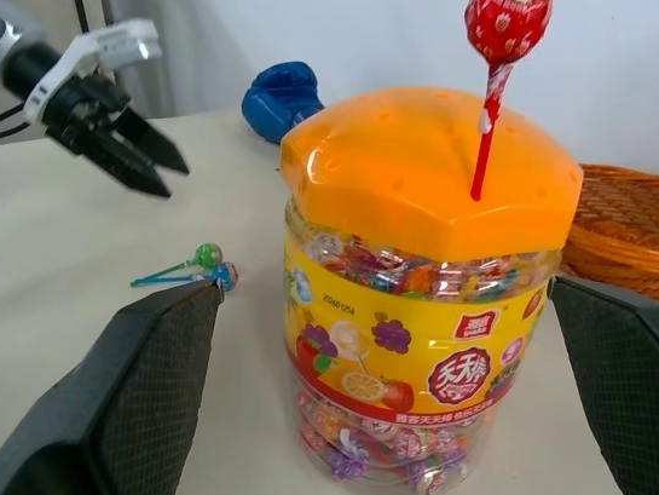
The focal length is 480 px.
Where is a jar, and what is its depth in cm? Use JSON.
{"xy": [425, 308], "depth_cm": 19.5}
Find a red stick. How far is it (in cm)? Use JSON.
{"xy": [506, 29], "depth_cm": 15.3}
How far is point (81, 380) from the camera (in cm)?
6.1
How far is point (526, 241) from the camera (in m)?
0.18
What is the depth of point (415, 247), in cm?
17.2
